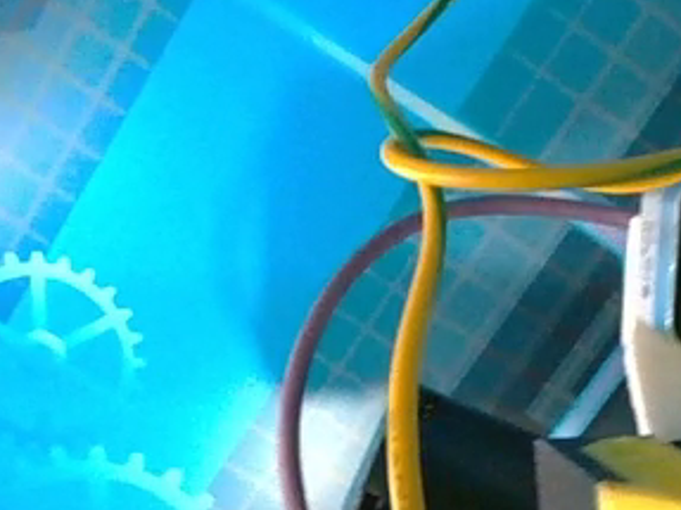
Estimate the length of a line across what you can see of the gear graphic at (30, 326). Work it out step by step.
True size ≈ 11.3 cm
Edge pixels: (5, 257), (57, 400)
Apparent size = √((57 - 5)² + (400 - 257)²) = 152 px
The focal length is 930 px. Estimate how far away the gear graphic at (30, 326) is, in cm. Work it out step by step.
Distance from the camera = focal length × true size / apparent size = 930 × 11.3 / 152 = 69.1 cm
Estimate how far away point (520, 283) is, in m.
0.660
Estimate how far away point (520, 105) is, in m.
0.633
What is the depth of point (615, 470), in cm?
16.3
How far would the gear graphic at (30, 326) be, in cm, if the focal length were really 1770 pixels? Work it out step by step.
Distance from the camera = focal length × true size / apparent size = 1770 × 11.3 / 152 = 131.6 cm
